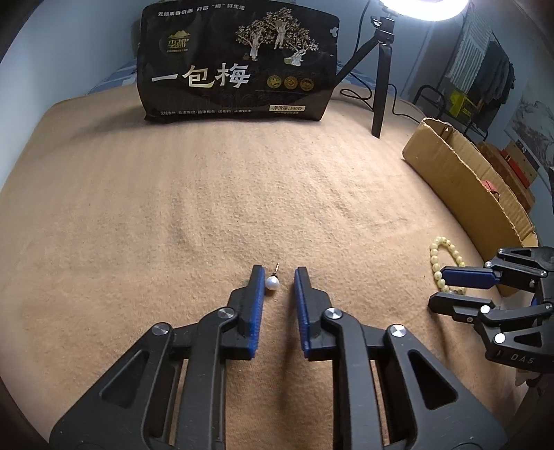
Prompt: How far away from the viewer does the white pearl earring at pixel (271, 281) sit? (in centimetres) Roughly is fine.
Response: 12 centimetres

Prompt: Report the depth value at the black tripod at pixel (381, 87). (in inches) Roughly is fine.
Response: 10 inches

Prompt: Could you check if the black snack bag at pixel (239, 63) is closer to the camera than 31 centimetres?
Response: Yes

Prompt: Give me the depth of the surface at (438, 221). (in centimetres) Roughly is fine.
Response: 19 centimetres

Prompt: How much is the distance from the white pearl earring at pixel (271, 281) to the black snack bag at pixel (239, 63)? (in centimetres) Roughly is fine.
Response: 23 centimetres

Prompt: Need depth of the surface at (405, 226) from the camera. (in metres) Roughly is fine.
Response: 0.17 metres

